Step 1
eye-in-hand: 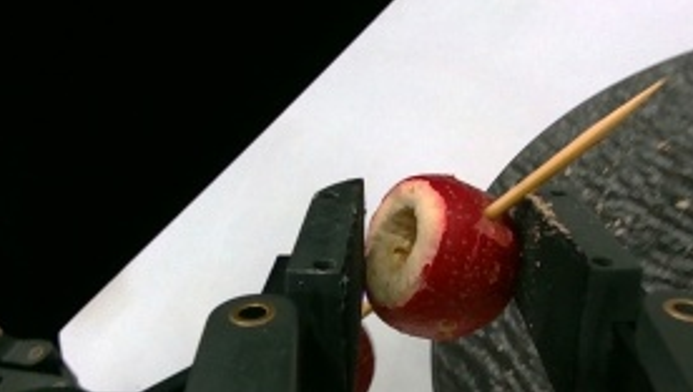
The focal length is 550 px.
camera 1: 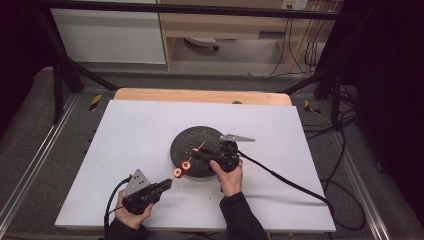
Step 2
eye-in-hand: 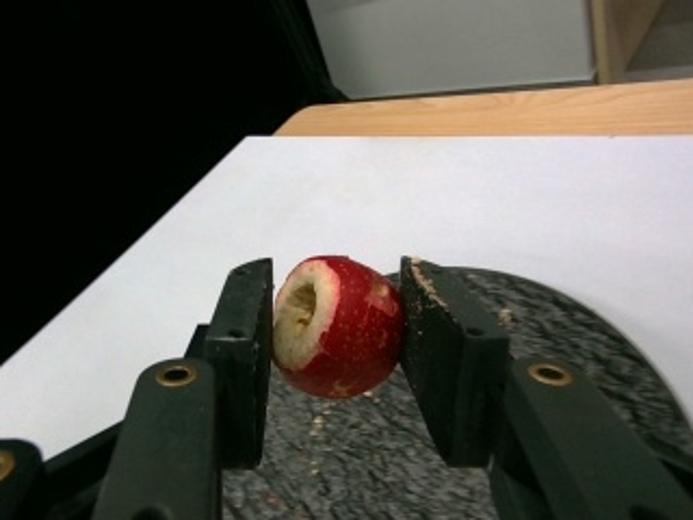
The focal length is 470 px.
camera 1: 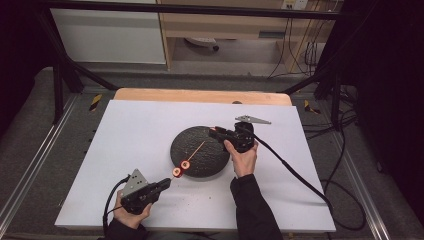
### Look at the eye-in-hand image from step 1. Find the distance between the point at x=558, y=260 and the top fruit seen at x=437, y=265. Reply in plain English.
About 19 mm.

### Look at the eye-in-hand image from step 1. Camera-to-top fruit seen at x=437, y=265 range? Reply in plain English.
About 88 mm.

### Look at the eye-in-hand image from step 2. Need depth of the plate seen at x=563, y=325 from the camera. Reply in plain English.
Roughly 214 mm.

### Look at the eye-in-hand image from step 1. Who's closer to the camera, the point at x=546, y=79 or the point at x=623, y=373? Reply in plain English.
The point at x=623, y=373 is in front.

